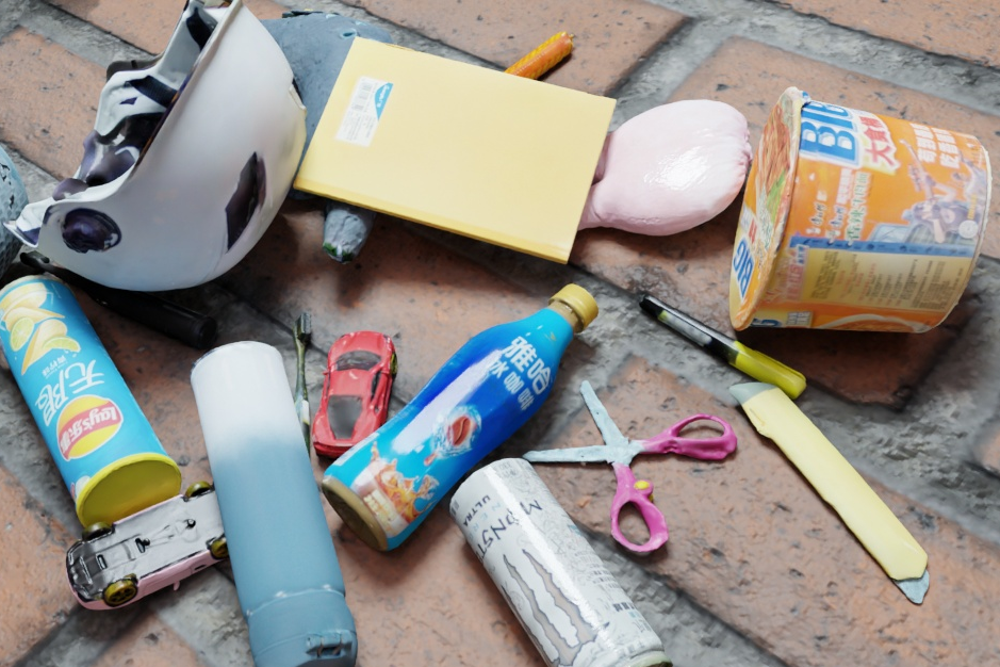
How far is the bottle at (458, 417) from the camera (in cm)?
63.0
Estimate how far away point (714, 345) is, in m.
0.639
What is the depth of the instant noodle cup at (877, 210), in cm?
60.5
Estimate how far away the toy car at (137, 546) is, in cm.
63.5
